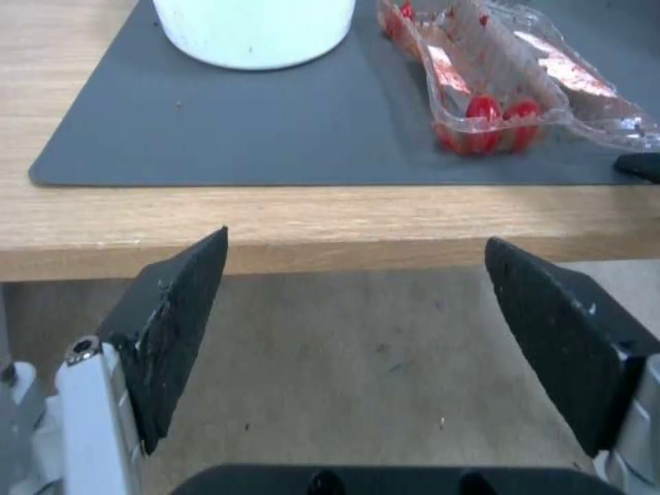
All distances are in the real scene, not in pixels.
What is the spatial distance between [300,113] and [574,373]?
210mm

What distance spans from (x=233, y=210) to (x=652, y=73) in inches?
15.58

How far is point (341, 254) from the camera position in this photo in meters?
0.197

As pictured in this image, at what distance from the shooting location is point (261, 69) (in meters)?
0.280

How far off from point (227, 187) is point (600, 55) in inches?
14.85

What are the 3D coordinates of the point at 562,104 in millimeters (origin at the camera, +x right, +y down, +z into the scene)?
(160, -76, 226)

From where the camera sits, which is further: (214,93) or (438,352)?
(438,352)

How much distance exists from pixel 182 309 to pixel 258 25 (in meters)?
0.212

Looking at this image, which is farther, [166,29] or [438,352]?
[438,352]

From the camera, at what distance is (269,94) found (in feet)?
0.857

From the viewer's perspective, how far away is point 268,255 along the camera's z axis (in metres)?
0.193

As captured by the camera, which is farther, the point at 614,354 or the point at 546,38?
the point at 546,38

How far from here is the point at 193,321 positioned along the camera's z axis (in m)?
0.101

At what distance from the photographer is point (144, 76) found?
10.44 inches

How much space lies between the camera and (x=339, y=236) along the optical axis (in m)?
0.193

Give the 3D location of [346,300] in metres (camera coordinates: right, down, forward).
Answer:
(0.057, 0.112, 1.041)

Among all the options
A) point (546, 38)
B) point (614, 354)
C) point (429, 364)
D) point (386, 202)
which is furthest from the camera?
point (429, 364)

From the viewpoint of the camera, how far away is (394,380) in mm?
909

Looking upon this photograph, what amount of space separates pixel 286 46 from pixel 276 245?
0.145 metres

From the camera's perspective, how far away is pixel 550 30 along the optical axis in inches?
13.21

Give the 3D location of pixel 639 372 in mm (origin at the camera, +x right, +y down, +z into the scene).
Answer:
(71, 20, 75)

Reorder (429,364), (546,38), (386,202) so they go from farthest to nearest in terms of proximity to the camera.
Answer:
(429,364) > (546,38) > (386,202)

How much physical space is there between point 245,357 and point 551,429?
0.825 m
